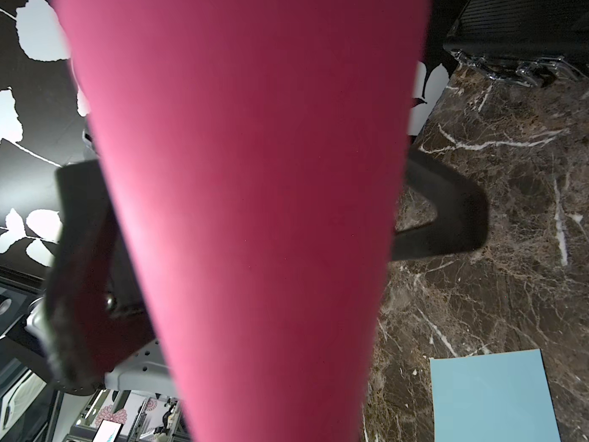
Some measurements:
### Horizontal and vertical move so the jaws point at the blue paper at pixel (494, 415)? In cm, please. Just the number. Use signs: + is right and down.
[17.1, 17.0]

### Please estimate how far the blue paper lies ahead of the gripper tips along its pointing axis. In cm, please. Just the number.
9.1

